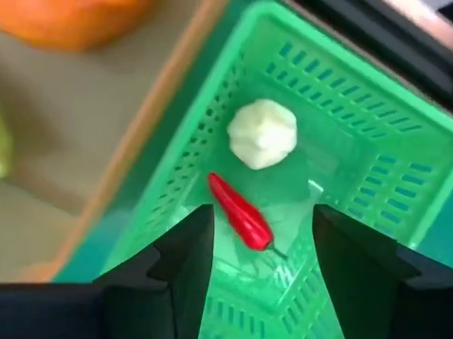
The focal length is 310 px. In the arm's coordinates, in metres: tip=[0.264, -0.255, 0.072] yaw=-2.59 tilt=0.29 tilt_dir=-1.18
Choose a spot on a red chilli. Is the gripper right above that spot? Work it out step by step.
Red chilli: pixel (243, 218)
Where the gripper would land: (253, 191)
Error right in the picture ≈ -0.006 m
Error up in the picture ≈ -0.014 m
Picture right, in the arm's axes = (cos(yaw), sin(yaw)) = (cos(-2.59), sin(-2.59)) = (-0.852, -0.524)
Picture up, in the arm's axes = (-sin(yaw), cos(yaw)) = (0.524, -0.852)
Move = error right × picture right + error up × picture up = -0.006 × (-0.852, -0.524) + (-0.014) × (0.524, -0.852) = (-0.002, 0.015) m
New position = tip + move = (0.264, -0.255) + (-0.002, 0.015) = (0.262, -0.240) m
Length of the move = √((-0.002)² + 0.015²) = 0.015 m
Lined up (within 0.02 m)? 0.015 < 0.02, so yes
